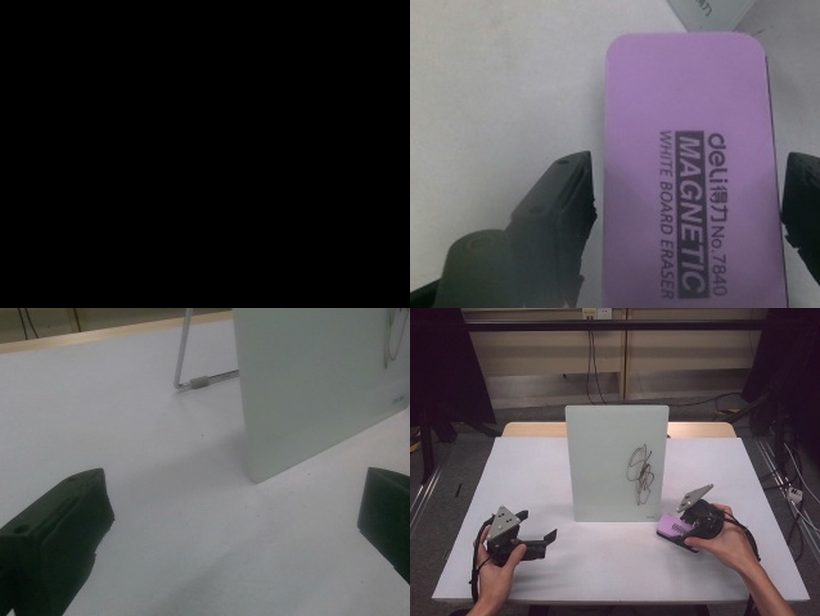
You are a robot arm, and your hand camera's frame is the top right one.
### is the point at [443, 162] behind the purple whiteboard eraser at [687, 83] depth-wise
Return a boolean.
True

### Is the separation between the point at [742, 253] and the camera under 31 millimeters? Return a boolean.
False

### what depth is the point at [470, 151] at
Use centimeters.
13.3 centimeters.

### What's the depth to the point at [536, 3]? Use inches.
About 5.7 inches.

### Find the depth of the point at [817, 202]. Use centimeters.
Around 7.0 centimeters.

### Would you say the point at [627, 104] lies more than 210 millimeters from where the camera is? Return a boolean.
False

